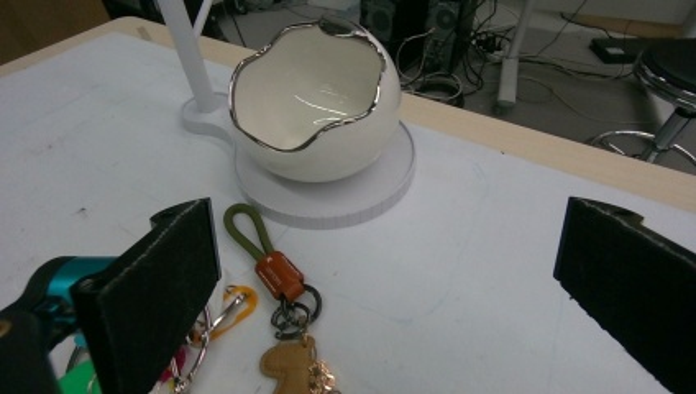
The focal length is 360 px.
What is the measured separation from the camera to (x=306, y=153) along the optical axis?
239mm

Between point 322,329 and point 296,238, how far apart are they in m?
0.07

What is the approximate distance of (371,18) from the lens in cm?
148.9

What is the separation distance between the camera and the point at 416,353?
22.0 cm

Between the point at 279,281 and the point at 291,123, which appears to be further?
the point at 291,123

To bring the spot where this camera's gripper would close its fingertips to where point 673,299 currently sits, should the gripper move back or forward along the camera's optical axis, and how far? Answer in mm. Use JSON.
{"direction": "back", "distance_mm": 49}

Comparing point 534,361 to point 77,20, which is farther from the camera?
point 77,20

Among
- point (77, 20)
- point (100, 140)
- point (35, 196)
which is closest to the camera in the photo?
point (35, 196)

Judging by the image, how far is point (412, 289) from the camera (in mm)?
249

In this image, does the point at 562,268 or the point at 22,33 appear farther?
the point at 22,33

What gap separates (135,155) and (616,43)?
2.21 meters

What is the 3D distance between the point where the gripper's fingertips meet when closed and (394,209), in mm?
188

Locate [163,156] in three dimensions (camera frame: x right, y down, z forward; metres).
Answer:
(-0.180, -0.039, 0.347)

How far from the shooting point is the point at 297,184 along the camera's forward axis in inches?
11.80

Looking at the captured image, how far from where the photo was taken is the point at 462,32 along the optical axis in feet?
5.17

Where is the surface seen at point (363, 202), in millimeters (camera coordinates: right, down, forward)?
(12, 5, 285)

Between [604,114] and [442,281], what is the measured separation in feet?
5.25

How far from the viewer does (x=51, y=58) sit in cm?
49.2

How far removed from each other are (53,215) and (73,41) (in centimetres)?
42.3

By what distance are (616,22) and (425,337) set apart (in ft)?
7.14

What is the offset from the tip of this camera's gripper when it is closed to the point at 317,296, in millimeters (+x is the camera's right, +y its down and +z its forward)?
(-29, 60, 126)

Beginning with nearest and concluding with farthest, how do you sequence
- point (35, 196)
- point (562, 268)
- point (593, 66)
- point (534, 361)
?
point (562, 268)
point (534, 361)
point (35, 196)
point (593, 66)

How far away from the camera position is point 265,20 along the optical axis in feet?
7.14

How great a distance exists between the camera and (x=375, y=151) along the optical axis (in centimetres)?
26.8

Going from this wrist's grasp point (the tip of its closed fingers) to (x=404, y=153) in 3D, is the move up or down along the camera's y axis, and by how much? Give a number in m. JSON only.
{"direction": "up", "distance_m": 0.045}

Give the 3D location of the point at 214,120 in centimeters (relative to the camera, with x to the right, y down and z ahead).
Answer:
(-13.6, -7.7, 36.2)

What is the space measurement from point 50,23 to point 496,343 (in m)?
2.04
